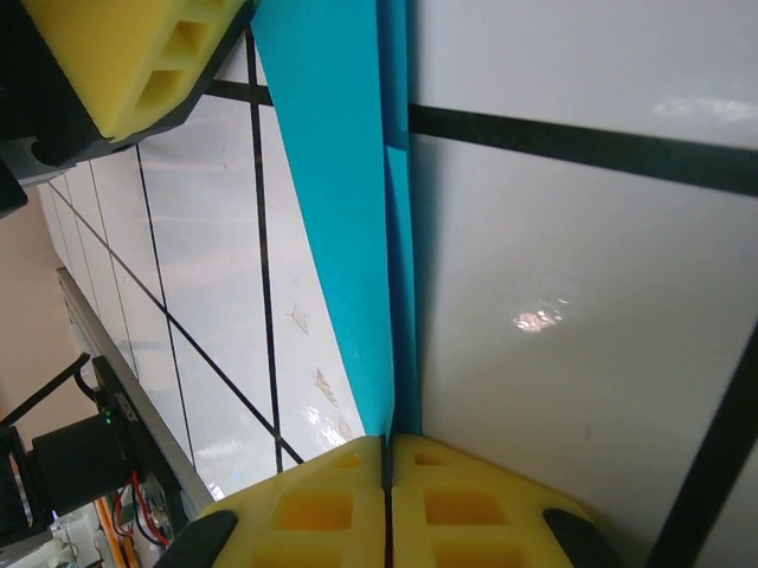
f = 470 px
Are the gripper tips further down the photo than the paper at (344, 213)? Yes.
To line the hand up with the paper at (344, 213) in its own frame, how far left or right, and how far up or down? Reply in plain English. To line the gripper up with the paper at (344, 213) in its own frame, it should move 8 millimeters left and 46 millimeters up.
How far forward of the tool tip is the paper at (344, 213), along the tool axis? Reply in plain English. For the fingertips to be even with the paper at (344, 213), the arm must advance 15 millimeters.
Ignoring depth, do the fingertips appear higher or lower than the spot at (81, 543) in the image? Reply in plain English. The fingertips are higher in the image.
